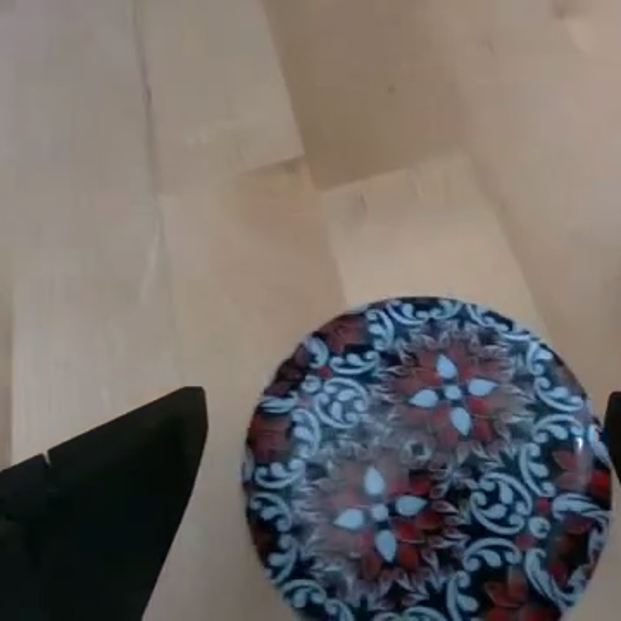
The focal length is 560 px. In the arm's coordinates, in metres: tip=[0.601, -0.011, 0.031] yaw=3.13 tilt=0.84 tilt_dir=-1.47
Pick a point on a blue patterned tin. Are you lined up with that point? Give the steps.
Blue patterned tin: at (425, 457)
Where the gripper would land if lowered straight down: (403, 413)
Gap right in the image ≈ 0.004 m
Gap up in the image ≈ -0.013 m
Image right, in the arm's axes = (cos(yaw), sin(yaw)) = (cos(3.13), sin(3.13)) = (-1.000, 0.012)
Image up, in the arm's axes = (-sin(yaw), cos(yaw)) = (-0.012, -1.000)
Move = gap right × image right + gap up × image up = 0.004 × (-1.000, 0.012) + (-0.013) × (-0.012, -1.000) = (-0.004, 0.013) m
Target = tip + move = (0.601, -0.011) + (-0.004, 0.013) = (0.597, 0.002) m
Distance to move = √((-0.004)² + 0.013²) = 0.014 m
Lined up (within 0.02 m)? 0.014 < 0.02, so yes
